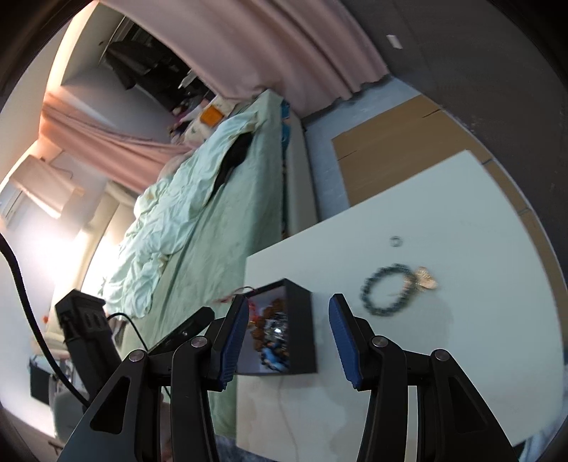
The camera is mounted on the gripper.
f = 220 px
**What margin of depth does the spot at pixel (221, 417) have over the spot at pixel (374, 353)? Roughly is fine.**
Looks like 8 in.

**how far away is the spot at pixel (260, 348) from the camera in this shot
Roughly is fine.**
Roughly 11 in.

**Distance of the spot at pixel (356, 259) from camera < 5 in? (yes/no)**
no

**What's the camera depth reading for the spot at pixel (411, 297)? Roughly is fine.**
8 in from the camera.

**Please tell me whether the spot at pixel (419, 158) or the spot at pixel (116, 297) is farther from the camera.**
Looks like the spot at pixel (116, 297).

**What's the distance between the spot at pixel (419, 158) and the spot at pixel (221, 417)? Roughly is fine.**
~43 in

